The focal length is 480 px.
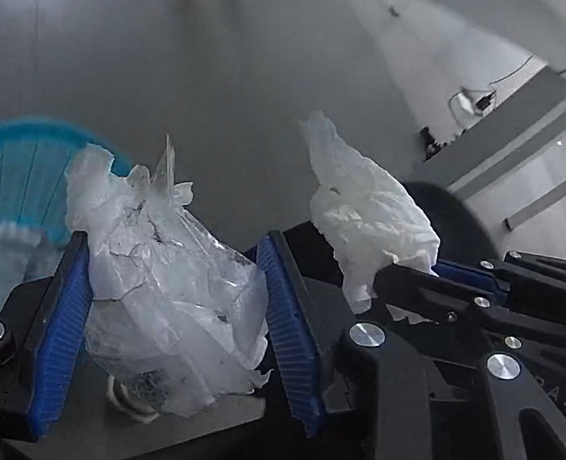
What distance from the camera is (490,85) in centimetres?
222.2

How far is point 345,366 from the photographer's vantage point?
86 millimetres

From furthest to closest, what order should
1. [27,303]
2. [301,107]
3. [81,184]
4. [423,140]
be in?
[423,140] > [301,107] > [81,184] > [27,303]

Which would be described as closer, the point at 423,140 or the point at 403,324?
the point at 403,324

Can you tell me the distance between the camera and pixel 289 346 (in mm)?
100

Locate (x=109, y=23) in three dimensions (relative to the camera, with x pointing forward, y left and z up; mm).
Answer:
(962, 393, 473)

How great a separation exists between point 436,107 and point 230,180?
1.089 metres

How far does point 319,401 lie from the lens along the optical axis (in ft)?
0.262

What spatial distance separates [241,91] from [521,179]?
147.3 cm

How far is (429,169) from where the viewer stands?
2.137 feet

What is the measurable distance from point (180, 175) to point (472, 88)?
67.61 inches

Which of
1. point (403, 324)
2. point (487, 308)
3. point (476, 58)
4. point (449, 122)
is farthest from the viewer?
point (476, 58)

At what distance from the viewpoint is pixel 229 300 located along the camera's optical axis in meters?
0.120

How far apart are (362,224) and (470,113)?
1.929 metres

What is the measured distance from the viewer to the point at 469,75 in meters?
2.159

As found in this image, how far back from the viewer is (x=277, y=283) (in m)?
0.112

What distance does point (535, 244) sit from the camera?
1795 mm

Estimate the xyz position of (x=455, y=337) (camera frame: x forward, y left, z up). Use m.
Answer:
(0.182, -0.071, -0.046)

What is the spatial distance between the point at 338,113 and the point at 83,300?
4.160 ft

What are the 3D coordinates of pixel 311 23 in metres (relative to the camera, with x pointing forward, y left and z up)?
(1.470, -0.116, 0.674)

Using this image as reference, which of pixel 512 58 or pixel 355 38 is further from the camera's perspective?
pixel 512 58

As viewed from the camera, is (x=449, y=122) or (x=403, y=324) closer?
(x=403, y=324)

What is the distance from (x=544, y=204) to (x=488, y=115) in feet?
4.156
